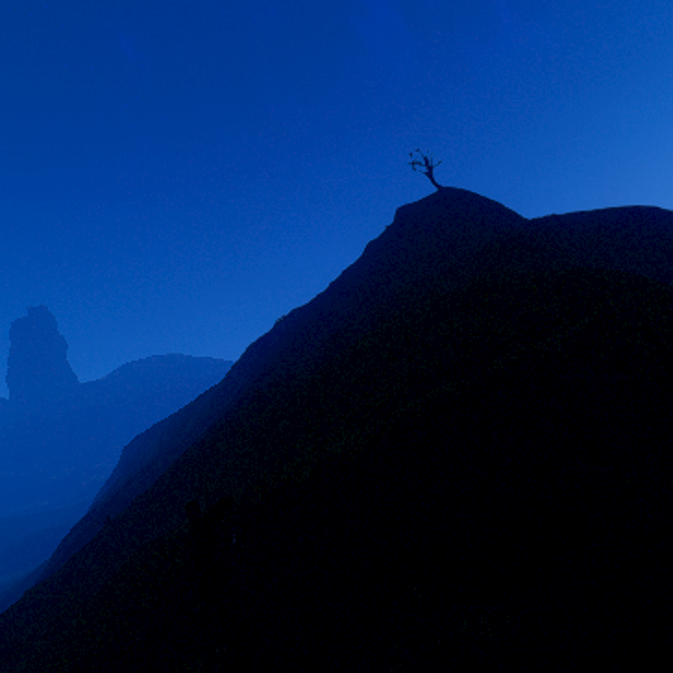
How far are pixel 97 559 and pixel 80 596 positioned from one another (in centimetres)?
316

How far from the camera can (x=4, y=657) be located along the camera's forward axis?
24.1m

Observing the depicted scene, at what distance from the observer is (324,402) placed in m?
19.4

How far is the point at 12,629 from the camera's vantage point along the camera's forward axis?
86.4ft

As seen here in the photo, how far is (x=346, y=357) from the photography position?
790 inches

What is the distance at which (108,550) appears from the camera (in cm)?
2766

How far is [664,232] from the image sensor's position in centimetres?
3037

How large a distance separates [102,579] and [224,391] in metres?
30.0

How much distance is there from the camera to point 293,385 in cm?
2753

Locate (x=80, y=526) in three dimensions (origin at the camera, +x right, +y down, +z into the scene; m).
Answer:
(-18.59, 13.72, 50.05)

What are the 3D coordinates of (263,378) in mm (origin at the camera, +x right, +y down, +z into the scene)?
(-4282, 2370, 38361)

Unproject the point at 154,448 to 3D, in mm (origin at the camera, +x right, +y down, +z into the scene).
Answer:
(-17581, 10673, 64571)

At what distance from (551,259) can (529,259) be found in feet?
3.09

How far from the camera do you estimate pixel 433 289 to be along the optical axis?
25288mm

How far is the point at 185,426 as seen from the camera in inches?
2324

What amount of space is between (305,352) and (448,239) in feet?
37.5

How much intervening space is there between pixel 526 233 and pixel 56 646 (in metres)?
23.6

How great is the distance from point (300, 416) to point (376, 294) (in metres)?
17.8
